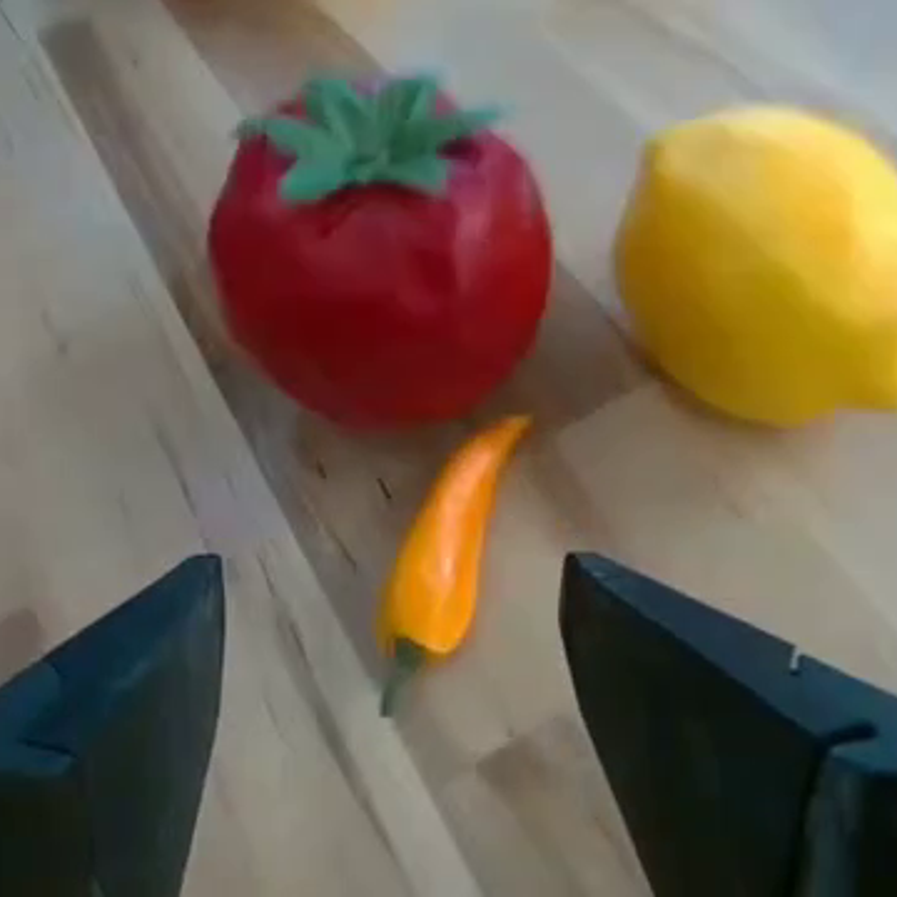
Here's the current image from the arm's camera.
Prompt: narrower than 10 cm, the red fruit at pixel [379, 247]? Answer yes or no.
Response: yes

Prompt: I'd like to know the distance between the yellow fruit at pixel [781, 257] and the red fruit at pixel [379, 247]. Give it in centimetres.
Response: roughly 6.8 cm

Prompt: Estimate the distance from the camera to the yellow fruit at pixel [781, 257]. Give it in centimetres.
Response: roughly 13.5 cm

